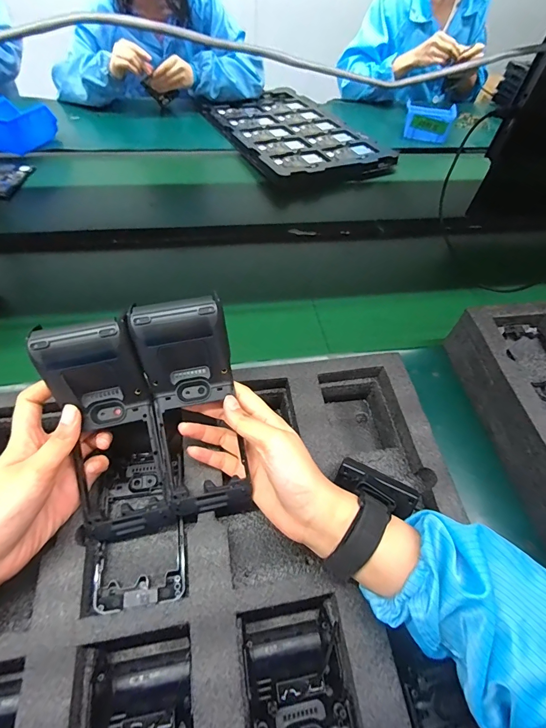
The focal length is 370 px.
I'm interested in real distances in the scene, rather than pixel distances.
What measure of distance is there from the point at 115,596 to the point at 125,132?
3.628ft

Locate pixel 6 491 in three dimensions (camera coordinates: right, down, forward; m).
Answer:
(-0.193, 0.092, 0.270)

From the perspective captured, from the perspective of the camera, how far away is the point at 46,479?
0.279 metres

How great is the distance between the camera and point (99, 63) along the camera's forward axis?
2.960 feet

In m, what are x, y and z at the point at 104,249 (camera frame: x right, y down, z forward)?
(-0.302, -0.204, 0.666)

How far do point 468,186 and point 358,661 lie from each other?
2.867ft

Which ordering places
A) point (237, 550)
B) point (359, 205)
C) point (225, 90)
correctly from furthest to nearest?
point (225, 90) → point (359, 205) → point (237, 550)

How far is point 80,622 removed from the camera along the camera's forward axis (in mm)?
279

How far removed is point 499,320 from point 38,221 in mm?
926

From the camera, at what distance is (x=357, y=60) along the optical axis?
3.689 feet

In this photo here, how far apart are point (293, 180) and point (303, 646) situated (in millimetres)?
790

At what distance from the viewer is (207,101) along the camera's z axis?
101.0 cm

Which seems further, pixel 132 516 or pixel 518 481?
pixel 518 481

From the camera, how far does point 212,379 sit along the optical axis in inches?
12.87

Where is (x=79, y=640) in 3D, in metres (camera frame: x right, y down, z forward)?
(-0.141, 0.202, 0.273)

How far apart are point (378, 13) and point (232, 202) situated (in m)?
0.781

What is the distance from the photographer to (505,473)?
0.450m

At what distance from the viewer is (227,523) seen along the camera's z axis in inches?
13.71

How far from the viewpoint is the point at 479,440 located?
48.2cm

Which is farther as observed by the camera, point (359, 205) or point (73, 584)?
point (359, 205)

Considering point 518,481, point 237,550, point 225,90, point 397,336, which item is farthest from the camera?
point 225,90

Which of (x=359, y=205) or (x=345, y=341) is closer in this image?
(x=345, y=341)

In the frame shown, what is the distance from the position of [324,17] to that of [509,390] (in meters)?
2.209
